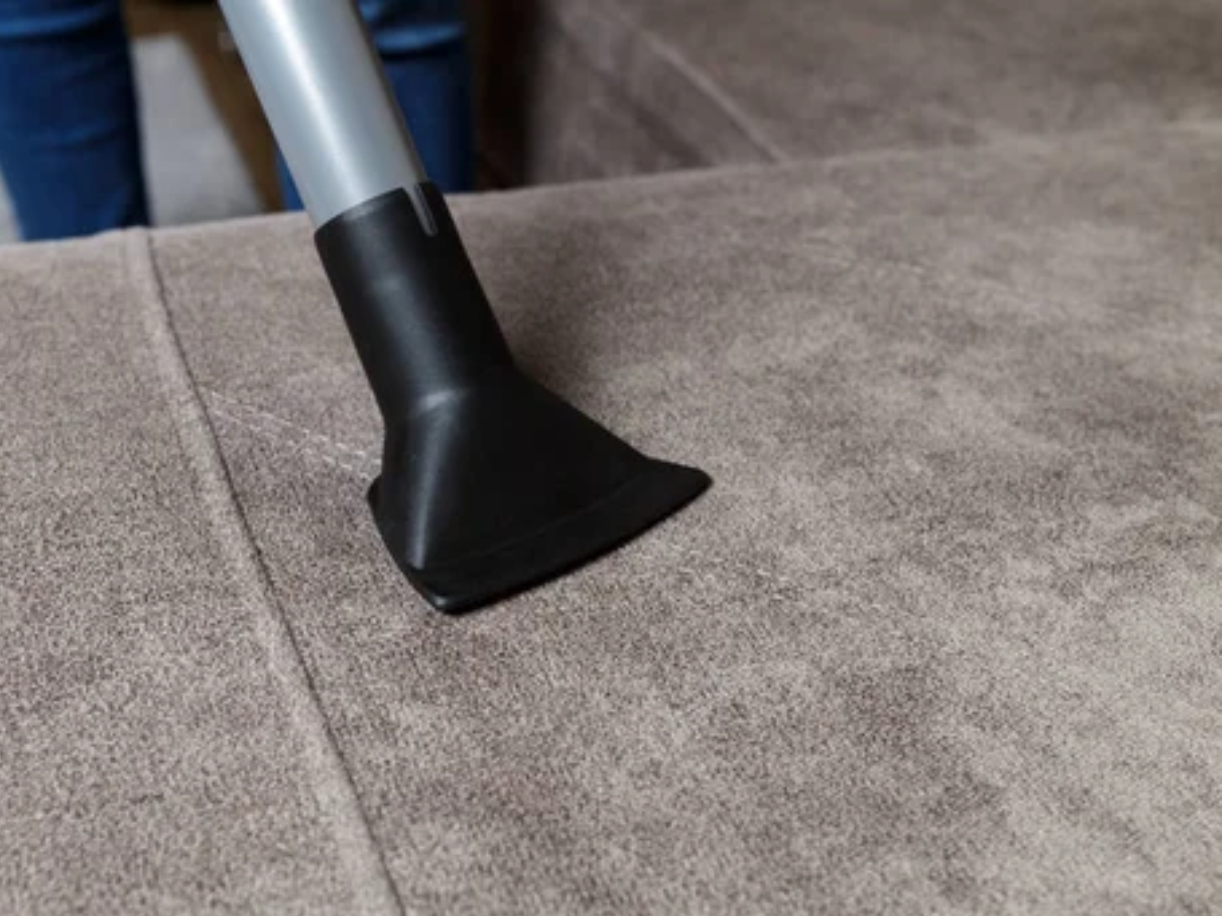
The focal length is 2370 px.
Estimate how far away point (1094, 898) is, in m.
0.605
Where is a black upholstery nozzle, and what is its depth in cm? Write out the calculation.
Location: (474, 423)
Edges: (350, 213), (565, 568)
Size in pixels = √((565 - 350)² + (568 - 213)²) = 415 px
Physical size ≈ 12.5 cm
Depth = focal length × physical size / size in pixels = 2370 × 12.5 / 415 = 71.4 cm
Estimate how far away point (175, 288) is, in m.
0.834
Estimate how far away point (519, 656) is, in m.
0.668
